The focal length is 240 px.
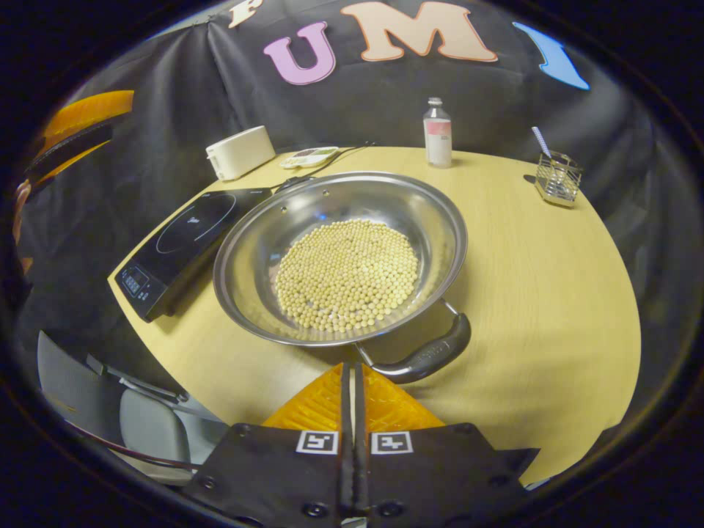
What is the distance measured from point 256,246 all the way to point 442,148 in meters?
0.439

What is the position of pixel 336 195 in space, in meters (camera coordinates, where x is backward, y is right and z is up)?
(-0.323, -0.022, 0.112)

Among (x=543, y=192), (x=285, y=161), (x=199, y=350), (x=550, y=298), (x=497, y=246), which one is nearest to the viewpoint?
(x=550, y=298)

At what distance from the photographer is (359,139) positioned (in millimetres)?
665

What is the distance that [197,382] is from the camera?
0.644ft

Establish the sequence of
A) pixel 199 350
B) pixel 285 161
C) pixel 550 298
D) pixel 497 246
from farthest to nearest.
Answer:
pixel 285 161, pixel 497 246, pixel 199 350, pixel 550 298

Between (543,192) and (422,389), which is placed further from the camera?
(543,192)

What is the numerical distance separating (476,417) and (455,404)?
0.026m

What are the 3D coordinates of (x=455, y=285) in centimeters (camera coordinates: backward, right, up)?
(-24.6, 11.8, -2.7)

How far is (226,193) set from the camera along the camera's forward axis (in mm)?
437

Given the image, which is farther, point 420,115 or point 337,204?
point 420,115

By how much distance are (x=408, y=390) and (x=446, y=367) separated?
0.139 feet

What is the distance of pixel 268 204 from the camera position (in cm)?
30.0

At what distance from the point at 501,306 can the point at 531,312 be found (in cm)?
3.9

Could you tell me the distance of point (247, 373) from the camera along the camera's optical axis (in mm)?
205

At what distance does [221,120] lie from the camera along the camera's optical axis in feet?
1.987

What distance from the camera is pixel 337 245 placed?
0.305 metres

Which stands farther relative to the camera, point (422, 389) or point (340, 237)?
point (340, 237)

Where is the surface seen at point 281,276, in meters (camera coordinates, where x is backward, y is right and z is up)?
(-0.282, -0.088, -0.018)

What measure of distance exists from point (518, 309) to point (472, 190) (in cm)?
28.8

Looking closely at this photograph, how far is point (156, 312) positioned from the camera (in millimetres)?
233

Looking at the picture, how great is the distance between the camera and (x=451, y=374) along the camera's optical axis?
17.6cm

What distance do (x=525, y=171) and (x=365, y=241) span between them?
497 millimetres
